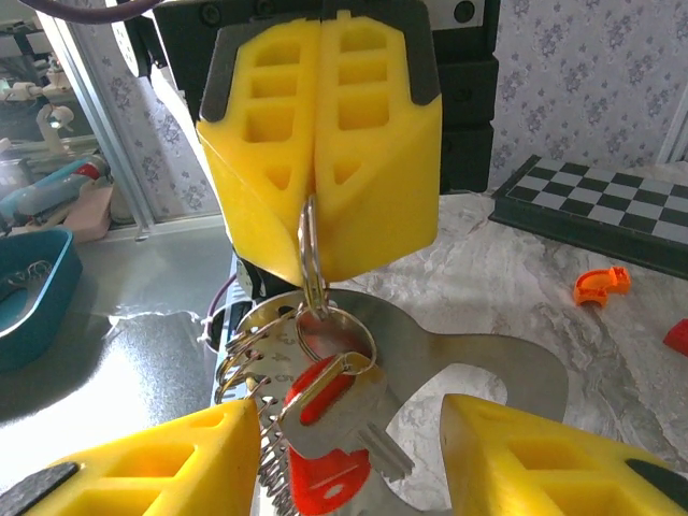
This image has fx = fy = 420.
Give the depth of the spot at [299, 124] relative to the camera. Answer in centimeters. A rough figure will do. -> 8 centimeters
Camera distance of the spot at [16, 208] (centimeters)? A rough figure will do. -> 77 centimeters
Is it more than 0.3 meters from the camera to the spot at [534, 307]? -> yep
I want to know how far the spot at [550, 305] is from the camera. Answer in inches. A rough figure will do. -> 20 inches
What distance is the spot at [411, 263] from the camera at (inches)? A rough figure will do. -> 24 inches
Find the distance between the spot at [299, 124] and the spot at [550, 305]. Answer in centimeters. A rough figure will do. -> 52 centimeters
